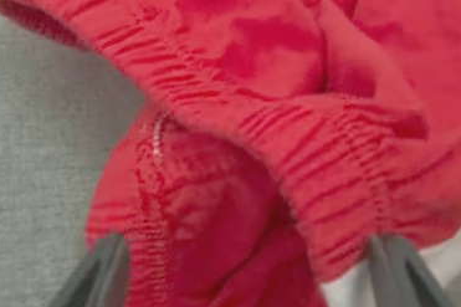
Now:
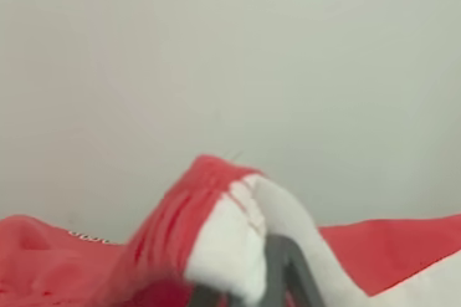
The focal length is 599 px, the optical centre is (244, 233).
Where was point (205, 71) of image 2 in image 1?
out of view
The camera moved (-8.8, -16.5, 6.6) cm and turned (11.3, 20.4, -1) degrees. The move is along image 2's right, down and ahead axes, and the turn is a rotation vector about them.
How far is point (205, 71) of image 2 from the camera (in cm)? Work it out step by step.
Match in image 1: out of view, so can't triangulate
Depth by eye ≈ 42.7 cm
